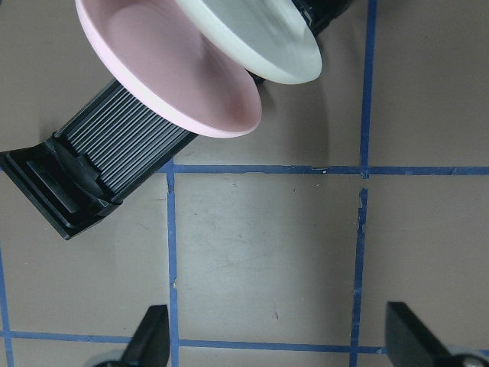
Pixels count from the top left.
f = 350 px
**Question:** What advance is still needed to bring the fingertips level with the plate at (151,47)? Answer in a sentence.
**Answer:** The forward offset of the plate at (151,47) from the gripper's fingertips along the gripper's pointing direction is 17.9 centimeters.

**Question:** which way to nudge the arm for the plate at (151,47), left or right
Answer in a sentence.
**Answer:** To center on the plate at (151,47), the arm must translate left.

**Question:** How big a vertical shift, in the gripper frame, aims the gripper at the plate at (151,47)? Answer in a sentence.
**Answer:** In the gripper frame, the vertical correction needed to align with the plate at (151,47) is 16.2 centimeters up.

